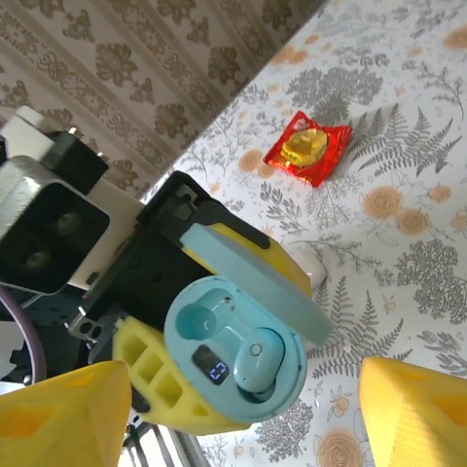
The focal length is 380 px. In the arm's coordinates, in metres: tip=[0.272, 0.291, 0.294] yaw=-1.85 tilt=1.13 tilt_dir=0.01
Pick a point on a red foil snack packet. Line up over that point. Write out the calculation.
Red foil snack packet: pixel (307, 151)
Spot straight below the gripper: (429, 455)
Error right in the image ≈ -0.048 m
Error up in the image ≈ 0.340 m
Image right, in the arm's axes = (cos(yaw), sin(yaw)) = (cos(-1.85), sin(-1.85)) = (-0.276, -0.961)
Image up, in the arm's axes = (-sin(yaw), cos(yaw)) = (0.961, -0.276)
Move = error right × image right + error up × image up = -0.048 × (-0.276, -0.961) + 0.340 × (0.961, -0.276) = (0.340, -0.048) m
Goal = tip + move = (0.272, 0.291) + (0.340, -0.048) = (0.612, 0.243) m
Length of the move = √(0.340² + (-0.048)²) = 0.343 m
Lined up to begin with (within 0.02 m)? 0.343 ≥ 0.02, so no
